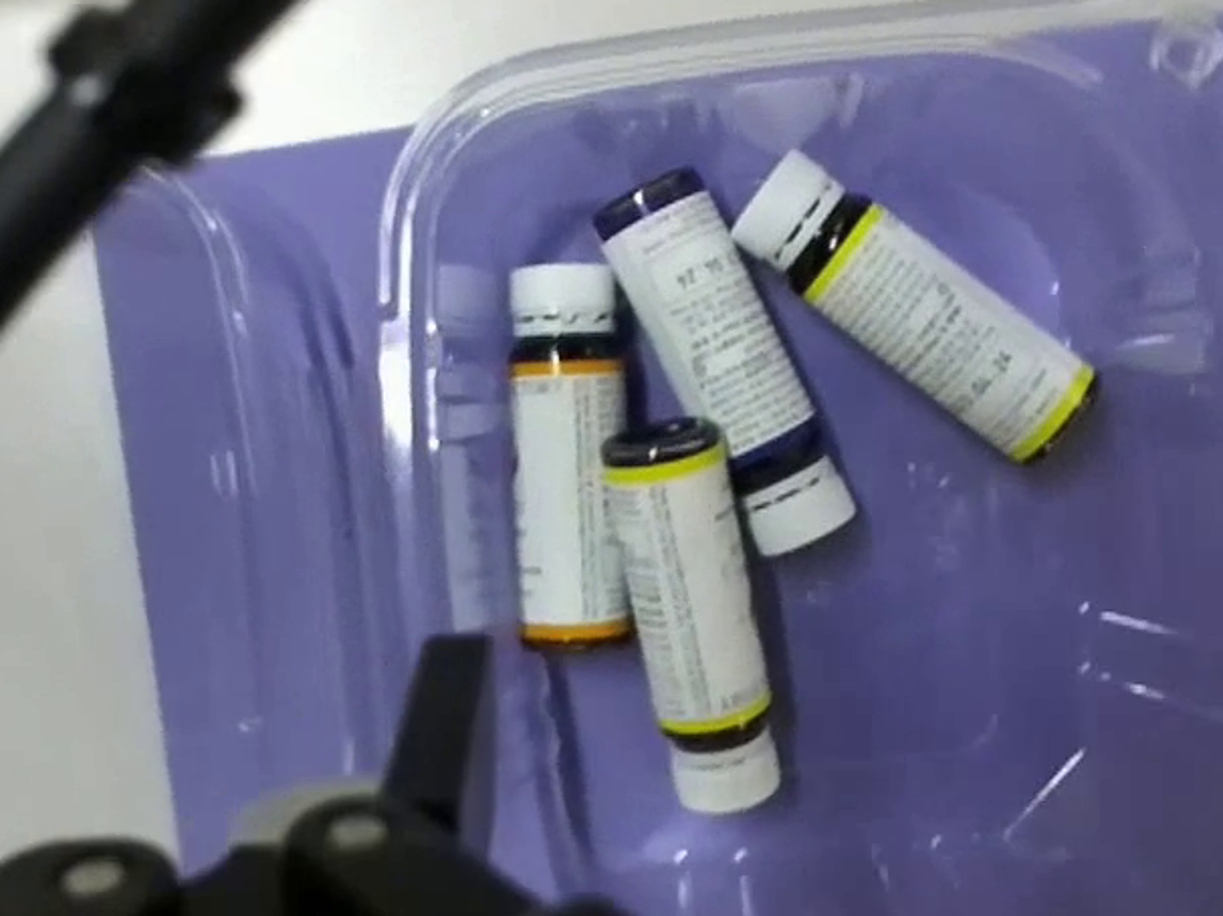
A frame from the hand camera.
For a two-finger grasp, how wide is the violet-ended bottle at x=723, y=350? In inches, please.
It's about 0.9 in across.
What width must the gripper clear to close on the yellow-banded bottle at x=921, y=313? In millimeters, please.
The yellow-banded bottle at x=921, y=313: about 24 mm.
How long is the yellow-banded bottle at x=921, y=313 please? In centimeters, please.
It comes to about 7.6 cm.
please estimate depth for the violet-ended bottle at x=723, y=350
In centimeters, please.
That's 29.1 cm.
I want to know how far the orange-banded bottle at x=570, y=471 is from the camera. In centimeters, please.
Somewhere near 29.4 cm.
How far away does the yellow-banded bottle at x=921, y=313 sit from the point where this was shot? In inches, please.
Estimated at 11.4 in.
